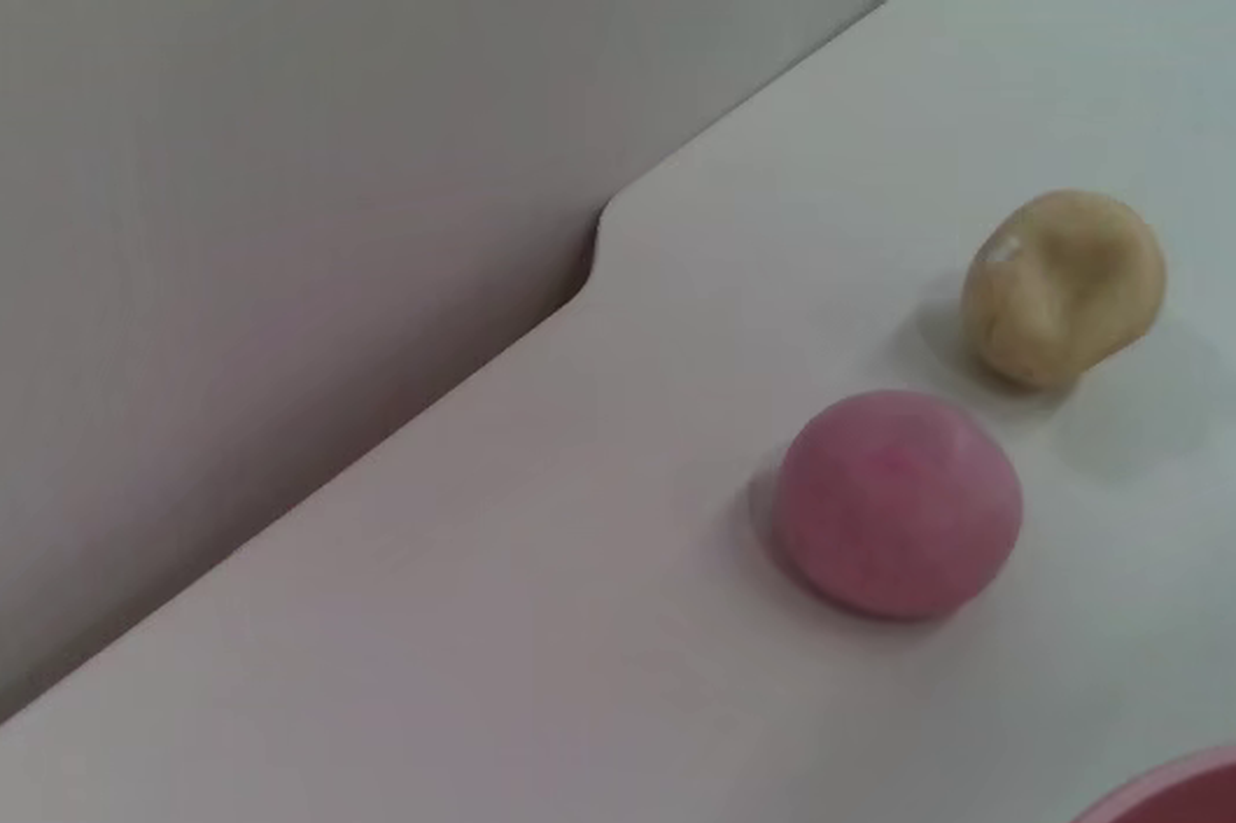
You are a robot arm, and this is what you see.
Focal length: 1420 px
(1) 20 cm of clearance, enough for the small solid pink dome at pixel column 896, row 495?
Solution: yes
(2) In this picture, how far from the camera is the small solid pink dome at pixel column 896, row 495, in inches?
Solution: 14.6 in
